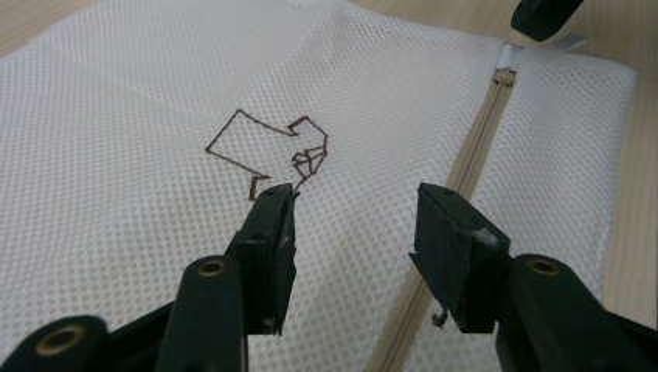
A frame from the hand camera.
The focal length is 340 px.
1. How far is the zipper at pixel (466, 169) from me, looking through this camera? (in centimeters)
I'd estimate 17.7 cm.
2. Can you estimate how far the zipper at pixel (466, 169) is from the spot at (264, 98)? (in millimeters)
That's roughly 126 mm.
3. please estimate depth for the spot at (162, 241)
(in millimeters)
It's about 159 mm away.
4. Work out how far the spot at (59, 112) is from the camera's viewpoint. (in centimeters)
Roughly 20.8 cm.
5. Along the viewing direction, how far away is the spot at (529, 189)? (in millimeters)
It's about 165 mm away.
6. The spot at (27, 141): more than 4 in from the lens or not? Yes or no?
yes
